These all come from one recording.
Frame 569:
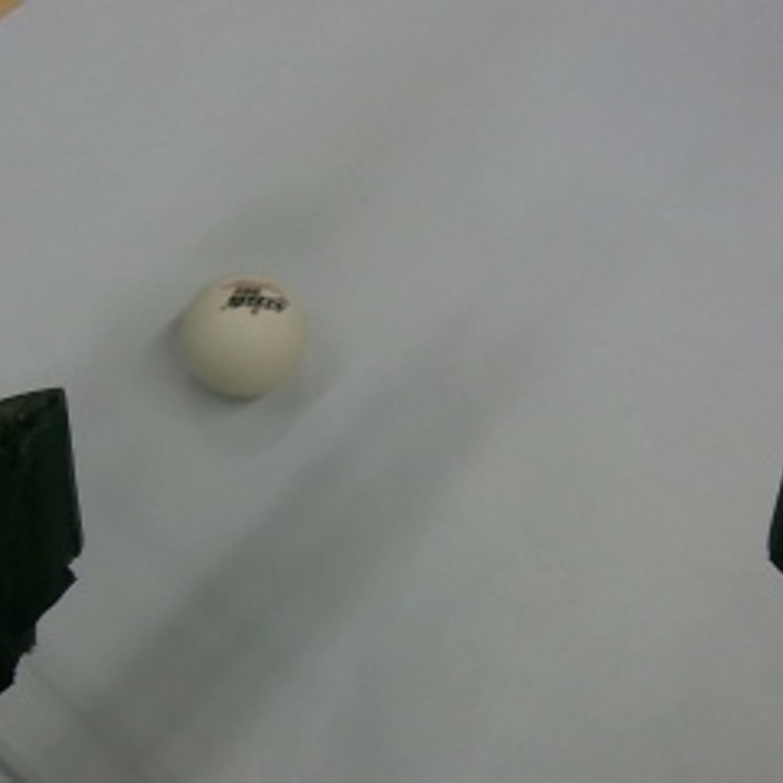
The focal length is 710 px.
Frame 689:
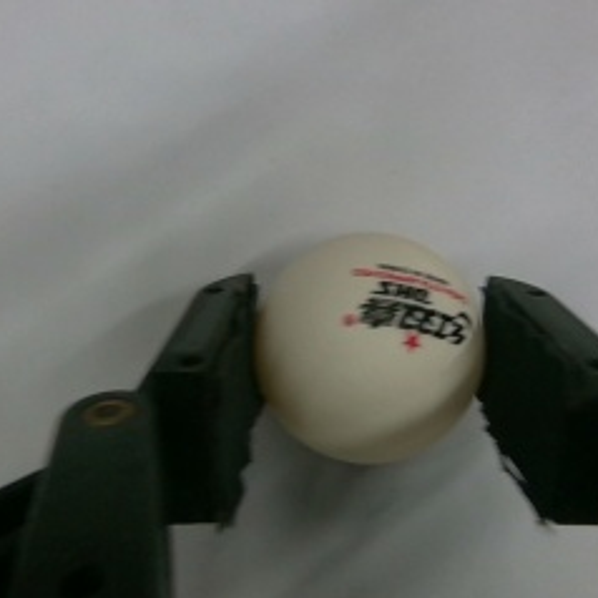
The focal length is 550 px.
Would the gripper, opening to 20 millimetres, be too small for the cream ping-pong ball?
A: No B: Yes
B
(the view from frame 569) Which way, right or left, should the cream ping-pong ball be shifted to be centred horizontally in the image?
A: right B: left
A
